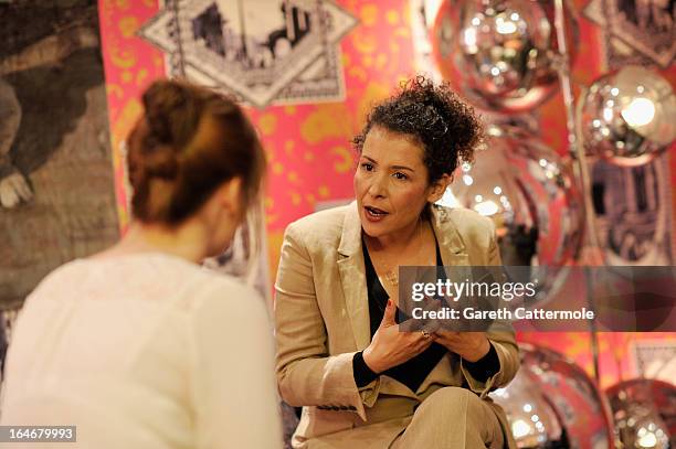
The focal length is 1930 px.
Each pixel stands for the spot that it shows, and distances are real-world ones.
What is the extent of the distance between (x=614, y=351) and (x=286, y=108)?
1630 mm

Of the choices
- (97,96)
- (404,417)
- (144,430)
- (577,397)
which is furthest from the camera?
(97,96)

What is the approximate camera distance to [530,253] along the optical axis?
589 centimetres

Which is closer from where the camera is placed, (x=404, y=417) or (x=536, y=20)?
(x=404, y=417)

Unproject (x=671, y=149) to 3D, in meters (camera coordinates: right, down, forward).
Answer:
(1.30, -0.29, 7.52)

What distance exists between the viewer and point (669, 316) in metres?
4.67

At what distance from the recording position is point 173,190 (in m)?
2.65

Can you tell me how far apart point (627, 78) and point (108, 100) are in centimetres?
194

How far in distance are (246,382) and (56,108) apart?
453 cm

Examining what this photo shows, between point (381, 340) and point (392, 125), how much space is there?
606mm

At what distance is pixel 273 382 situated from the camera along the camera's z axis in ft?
8.44

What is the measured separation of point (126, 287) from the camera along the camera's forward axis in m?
2.52

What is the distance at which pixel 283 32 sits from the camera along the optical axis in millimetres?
7148

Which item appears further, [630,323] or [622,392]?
[622,392]

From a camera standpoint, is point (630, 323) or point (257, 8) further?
point (257, 8)

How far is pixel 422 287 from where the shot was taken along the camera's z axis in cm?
439

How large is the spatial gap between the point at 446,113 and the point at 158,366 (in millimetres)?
2327

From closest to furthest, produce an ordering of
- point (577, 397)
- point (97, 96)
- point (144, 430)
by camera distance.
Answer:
point (144, 430) → point (577, 397) → point (97, 96)

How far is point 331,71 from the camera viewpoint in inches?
286

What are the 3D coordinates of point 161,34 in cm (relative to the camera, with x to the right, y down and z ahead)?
(-65, -70, 709)

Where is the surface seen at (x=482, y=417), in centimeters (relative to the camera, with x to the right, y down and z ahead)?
(31, 41, 412)

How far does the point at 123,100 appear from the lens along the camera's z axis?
277 inches

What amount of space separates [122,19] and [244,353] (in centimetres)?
471
